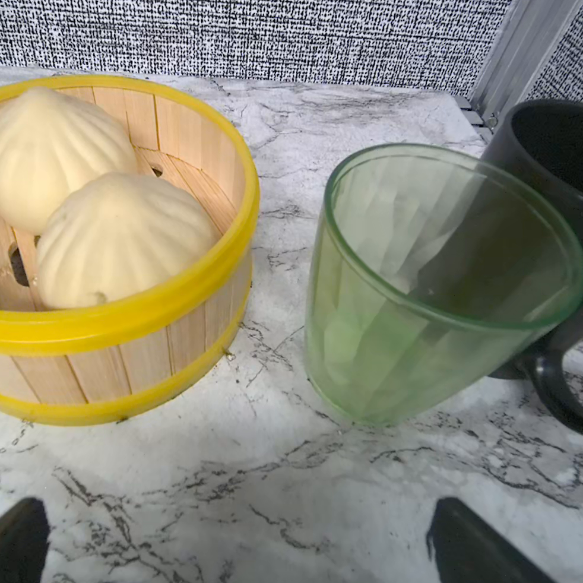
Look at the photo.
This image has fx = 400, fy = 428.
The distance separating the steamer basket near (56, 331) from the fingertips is 8 cm.
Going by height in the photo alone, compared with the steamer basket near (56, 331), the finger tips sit lower.
